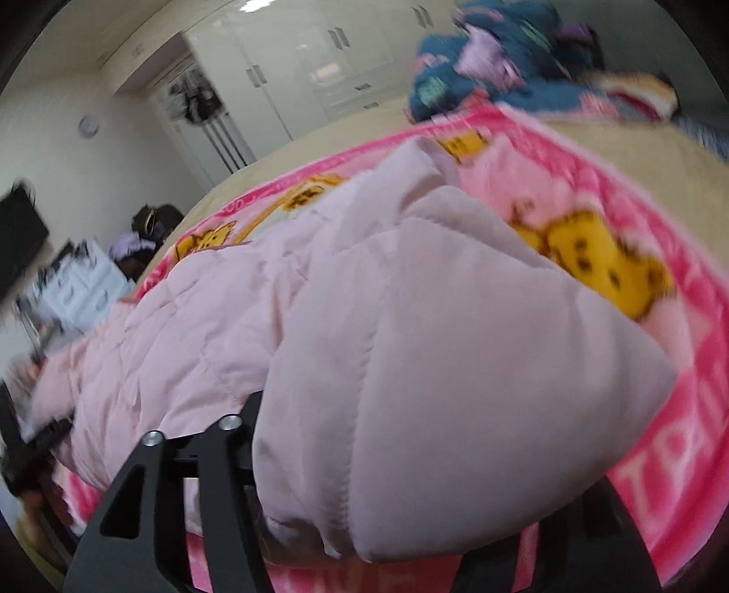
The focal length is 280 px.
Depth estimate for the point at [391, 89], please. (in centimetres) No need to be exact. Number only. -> 204
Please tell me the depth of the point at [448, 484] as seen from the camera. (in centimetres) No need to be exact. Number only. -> 4
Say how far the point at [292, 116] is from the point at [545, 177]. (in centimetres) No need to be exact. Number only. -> 255
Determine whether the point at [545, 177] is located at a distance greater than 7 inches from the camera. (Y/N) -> Y
